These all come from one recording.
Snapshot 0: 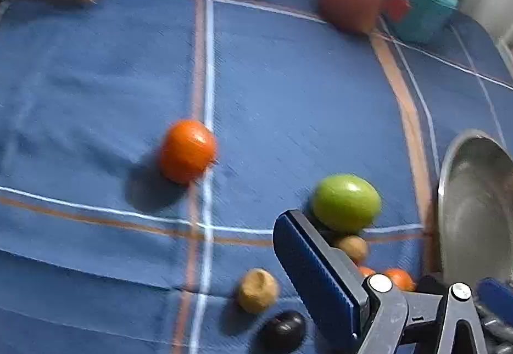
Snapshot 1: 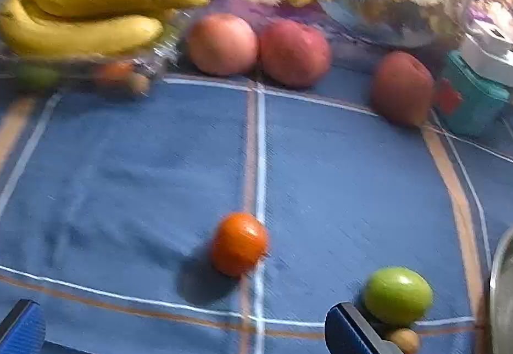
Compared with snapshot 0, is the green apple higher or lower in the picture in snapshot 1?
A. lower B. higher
A
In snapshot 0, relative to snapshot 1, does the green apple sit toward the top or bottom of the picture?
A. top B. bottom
A
